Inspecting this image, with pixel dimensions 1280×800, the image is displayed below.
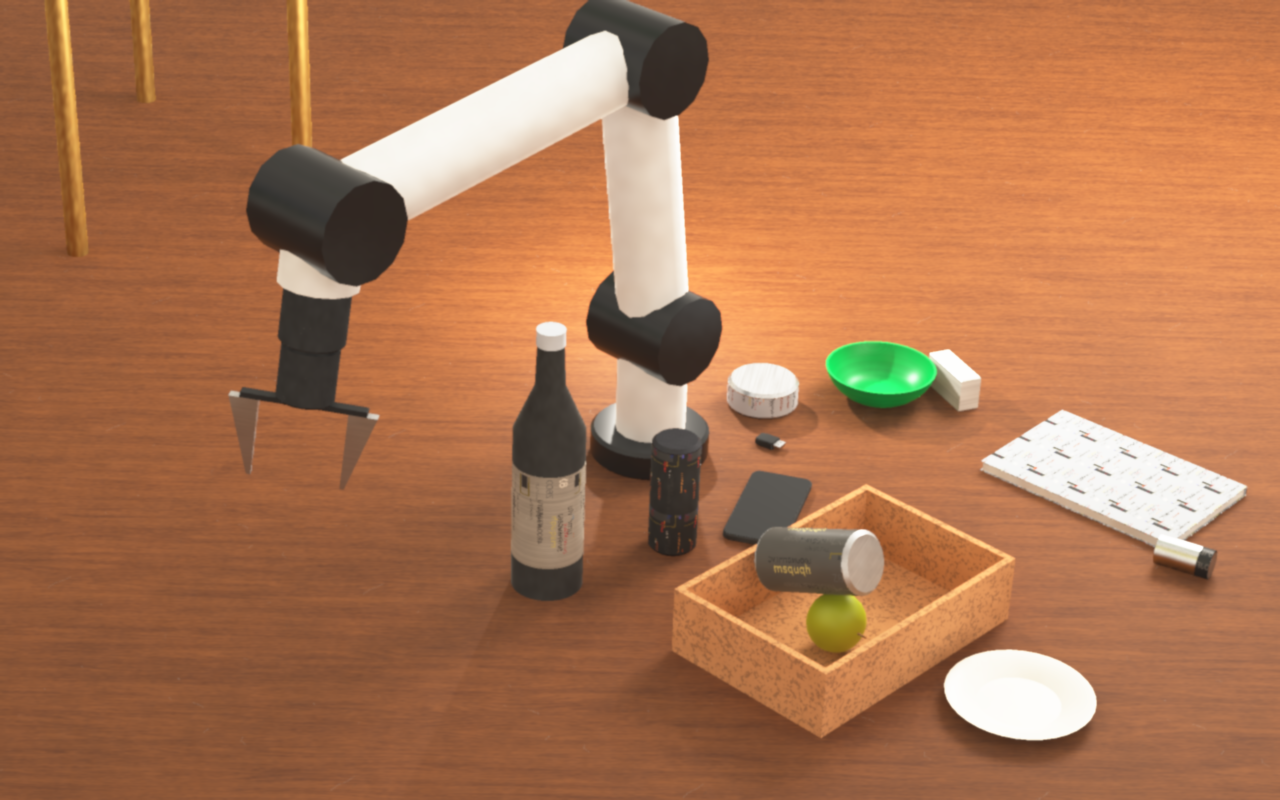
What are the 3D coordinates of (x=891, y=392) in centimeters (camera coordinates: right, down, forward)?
(30.6, -0.9, 294.5)

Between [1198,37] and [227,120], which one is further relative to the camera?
[1198,37]

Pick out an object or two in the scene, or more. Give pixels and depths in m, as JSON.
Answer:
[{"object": "book", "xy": [1113, 479], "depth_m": 2.765}, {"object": "can", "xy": [819, 561], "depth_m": 2.407}]

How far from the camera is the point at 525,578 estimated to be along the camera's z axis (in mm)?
2525

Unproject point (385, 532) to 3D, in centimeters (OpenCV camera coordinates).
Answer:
(-27.7, 14.4, 263.7)

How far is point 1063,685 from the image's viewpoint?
7.918 feet

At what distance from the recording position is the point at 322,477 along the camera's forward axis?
2733 mm

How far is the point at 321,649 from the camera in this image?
2.441 m

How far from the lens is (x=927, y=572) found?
2.582 m

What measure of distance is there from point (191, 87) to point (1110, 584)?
1786 mm

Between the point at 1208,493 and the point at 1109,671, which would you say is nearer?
the point at 1109,671

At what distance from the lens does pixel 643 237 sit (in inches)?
103.03

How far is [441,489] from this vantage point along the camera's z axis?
2719 millimetres

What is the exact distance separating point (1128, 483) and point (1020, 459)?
4.97 inches

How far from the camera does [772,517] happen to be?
2.676 m

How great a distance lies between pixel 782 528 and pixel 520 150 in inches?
18.41

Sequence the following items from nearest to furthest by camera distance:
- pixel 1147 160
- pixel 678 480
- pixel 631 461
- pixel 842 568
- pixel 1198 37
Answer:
pixel 842 568 < pixel 678 480 < pixel 631 461 < pixel 1147 160 < pixel 1198 37

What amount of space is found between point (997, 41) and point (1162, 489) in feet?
4.787
